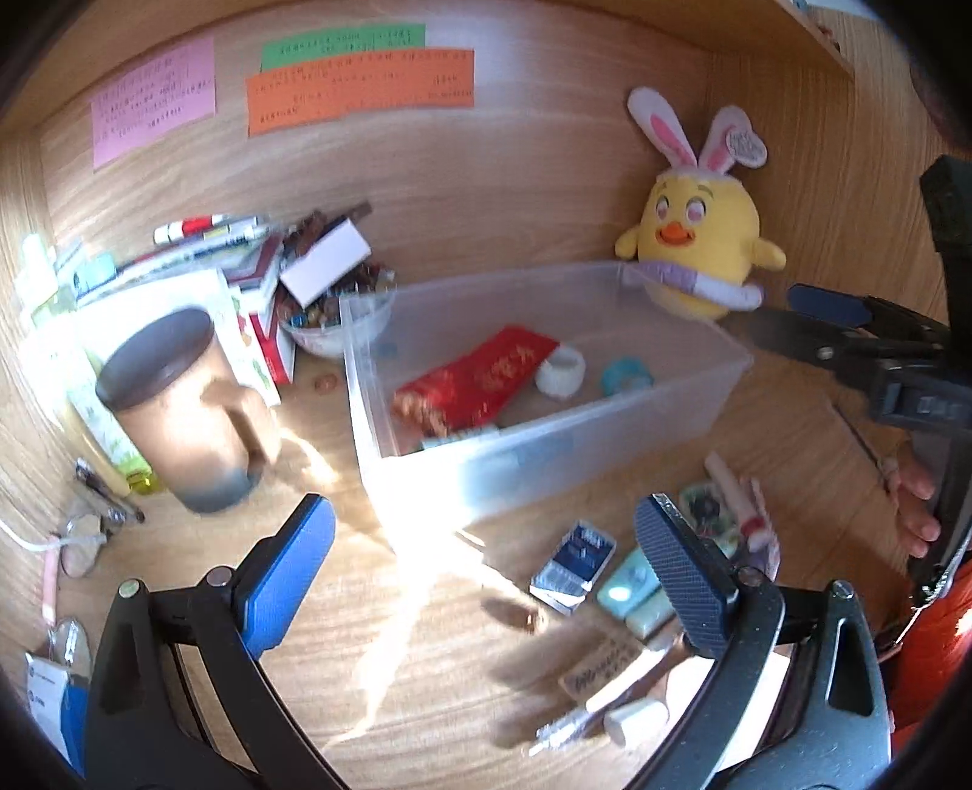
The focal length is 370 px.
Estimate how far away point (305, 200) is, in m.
0.28
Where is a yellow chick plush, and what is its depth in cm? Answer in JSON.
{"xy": [698, 242], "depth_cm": 31.2}
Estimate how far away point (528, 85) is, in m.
0.28
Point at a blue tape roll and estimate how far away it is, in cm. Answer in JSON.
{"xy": [626, 377], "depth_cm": 26.1}
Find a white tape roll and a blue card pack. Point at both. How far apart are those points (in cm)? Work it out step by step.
White tape roll: pixel (562, 370), depth: about 27.4 cm
Blue card pack: pixel (574, 561), depth: about 18.5 cm
Gap in the image plane: about 10.9 cm
Depth gap = 27.4 - 18.5 = 8.9 cm
Distance = sqrt(gap in the image plane^2 + depth gap^2) = sqrt(10.9^2 + 8.9^2) = 14.1 cm
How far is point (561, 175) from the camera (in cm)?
35.7
